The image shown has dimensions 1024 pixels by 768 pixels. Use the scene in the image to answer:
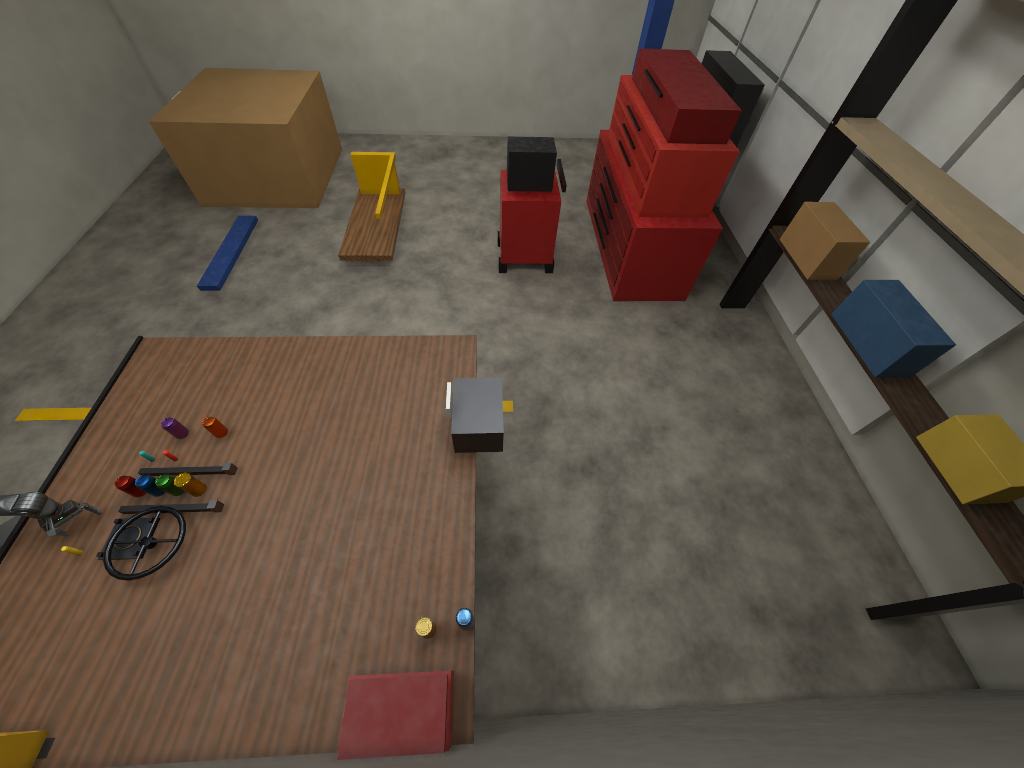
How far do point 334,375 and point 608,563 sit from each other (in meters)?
1.946

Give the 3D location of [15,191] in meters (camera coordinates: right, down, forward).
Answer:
(-4.298, -1.667, 3.528)

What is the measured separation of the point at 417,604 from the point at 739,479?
2347mm

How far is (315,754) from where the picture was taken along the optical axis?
1300mm

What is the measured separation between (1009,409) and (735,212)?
112.75 inches

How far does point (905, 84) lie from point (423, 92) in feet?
15.959

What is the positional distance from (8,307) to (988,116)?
6.898 m

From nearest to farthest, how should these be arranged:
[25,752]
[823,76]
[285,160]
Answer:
[25,752], [823,76], [285,160]

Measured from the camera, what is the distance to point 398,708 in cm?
126.1

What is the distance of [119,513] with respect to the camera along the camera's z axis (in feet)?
5.647

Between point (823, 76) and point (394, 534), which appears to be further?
point (823, 76)

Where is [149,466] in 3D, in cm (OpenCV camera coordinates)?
(-164.1, 37.3, 184.5)

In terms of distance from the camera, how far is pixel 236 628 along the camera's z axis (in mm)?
1501

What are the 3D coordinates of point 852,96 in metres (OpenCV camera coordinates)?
(2.043, -1.725, 2.445)

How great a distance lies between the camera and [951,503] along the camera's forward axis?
7.650 feet

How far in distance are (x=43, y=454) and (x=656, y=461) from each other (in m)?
4.214

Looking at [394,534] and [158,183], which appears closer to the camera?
[394,534]

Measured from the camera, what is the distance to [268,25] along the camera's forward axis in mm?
4629

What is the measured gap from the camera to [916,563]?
2528 mm

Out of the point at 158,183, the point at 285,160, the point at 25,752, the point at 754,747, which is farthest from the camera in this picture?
the point at 158,183

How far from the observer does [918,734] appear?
1.105 meters

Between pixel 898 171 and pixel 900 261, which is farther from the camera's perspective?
pixel 900 261

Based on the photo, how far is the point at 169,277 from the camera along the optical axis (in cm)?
380.9
